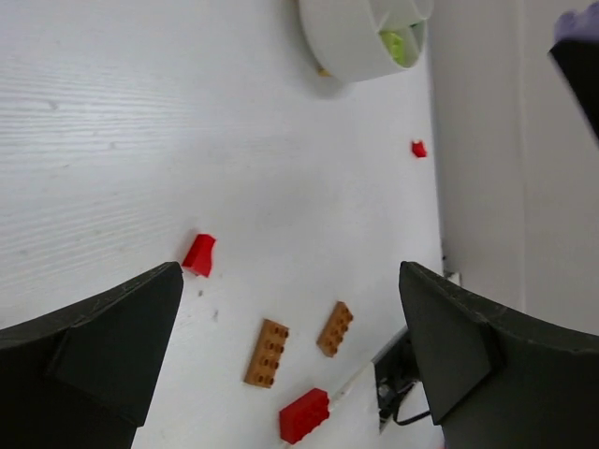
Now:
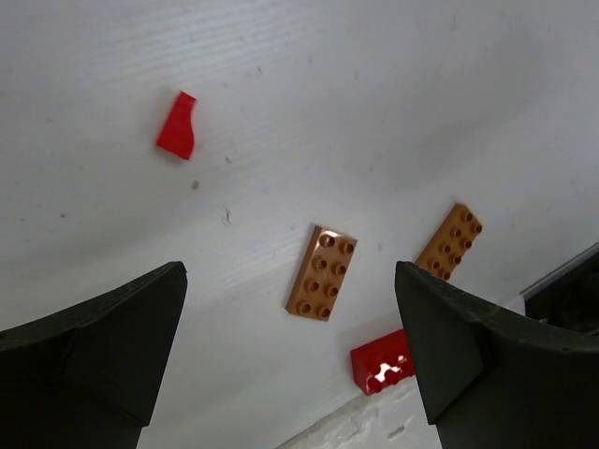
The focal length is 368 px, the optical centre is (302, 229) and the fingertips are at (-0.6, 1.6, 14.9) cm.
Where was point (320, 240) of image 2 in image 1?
[269, 329]
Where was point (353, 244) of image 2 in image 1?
[287, 331]
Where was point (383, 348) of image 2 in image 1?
[301, 406]
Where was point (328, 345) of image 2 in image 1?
[267, 407]
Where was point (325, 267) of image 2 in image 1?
[272, 348]
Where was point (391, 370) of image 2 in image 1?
[307, 422]
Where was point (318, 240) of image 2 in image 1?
[268, 329]
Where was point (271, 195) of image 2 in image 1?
[242, 299]
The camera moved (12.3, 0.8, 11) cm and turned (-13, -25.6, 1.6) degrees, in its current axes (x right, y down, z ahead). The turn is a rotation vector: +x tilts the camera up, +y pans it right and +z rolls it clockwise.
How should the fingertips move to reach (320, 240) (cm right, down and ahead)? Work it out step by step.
In image 1: (269, 329)
Lens distortion: small
With the camera's turn undone = (269, 329) rotated by (13, 25.6, -1.6) degrees = (440, 244)
Disparity in x = 440 - 320 = 120 px
Pixels from centre = 440 - 302 = 138 px
Depth = (focal length · move right - pixels from centre · move ahead) / disparity = (368 · 12.3 - 138 · 11) / 120 = (4526.4 - 1518) / 120 = 3008.4 / 120 = 25.1 cm
Right of the camera = (x - centre x) · depth / focal length = (320 - 302) · 25.1 / 368 = 1.2 cm
Down from the camera = (y - centre y) · depth / focal length = (240 - 229) · 25.1 / 368 = 0.8 cm
Offset = (right, down, depth) - fingertips = (1.2, 0.8, 25.1) - (-0.6, 1.6, 14.9) = (1.8, -0.8, 10.2) cm
Between the fingers? no
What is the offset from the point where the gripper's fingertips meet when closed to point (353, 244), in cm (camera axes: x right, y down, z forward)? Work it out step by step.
In image 1: (287, 331)
Lens distortion: small
With the camera's turn undone = (287, 331) rotated by (13, 25.6, -1.6) degrees = (460, 247)
Disparity in x = 460 - 353 = 107 px
Pixels from centre = 460 - 302 = 158 px
Depth = (focal length · move right - pixels from centre · move ahead) / disparity = (368 · 12.3 - 158 · 11) / 107 = (4526.4 - 1738) / 107 = 2788.4 / 107 = 26.1 cm
Right of the camera = (x - centre x) · depth / focal length = (353 - 302) · 26.1 / 368 = 3.6 cm
Down from the camera = (y - centre y) · depth / focal length = (244 - 229) · 26.1 / 368 = 1.1 cm
Offset = (right, down, depth) - fingertips = (3.6, 1.1, 26.1) - (-0.6, 1.6, 14.9) = (4.2, -0.5, 11.2) cm
Between the fingers? no
